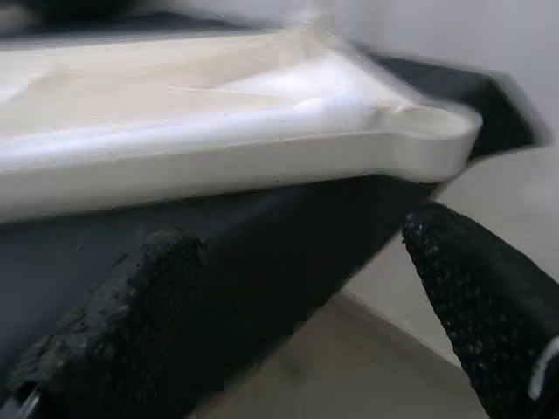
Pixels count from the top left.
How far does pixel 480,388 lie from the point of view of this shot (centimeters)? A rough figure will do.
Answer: About 7 cm.
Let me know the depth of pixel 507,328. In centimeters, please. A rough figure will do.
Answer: That's 6 cm.
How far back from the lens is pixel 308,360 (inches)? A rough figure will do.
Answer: The depth is 34 in.
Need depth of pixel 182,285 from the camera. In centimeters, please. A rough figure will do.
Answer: 9 cm from the camera.
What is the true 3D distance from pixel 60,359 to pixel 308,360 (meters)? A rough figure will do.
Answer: About 0.88 m apart.
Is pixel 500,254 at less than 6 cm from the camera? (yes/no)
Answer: No
